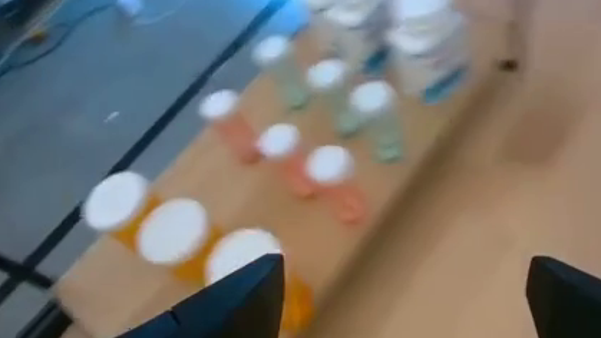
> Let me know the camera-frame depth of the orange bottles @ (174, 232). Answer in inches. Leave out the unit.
11.5
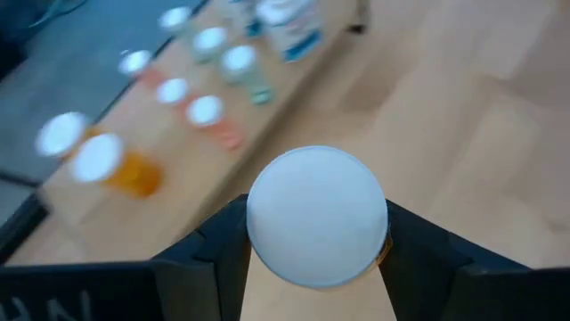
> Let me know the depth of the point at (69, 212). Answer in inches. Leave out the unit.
12.6
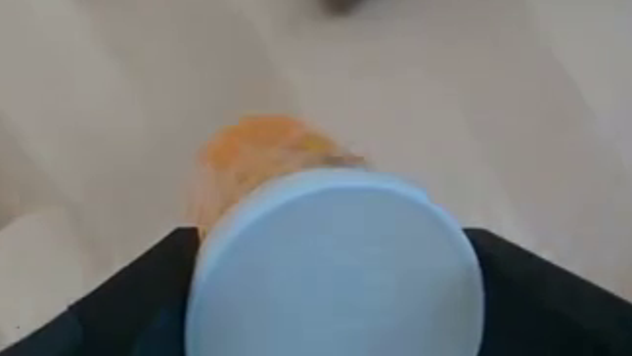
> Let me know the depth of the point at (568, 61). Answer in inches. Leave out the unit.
9.9
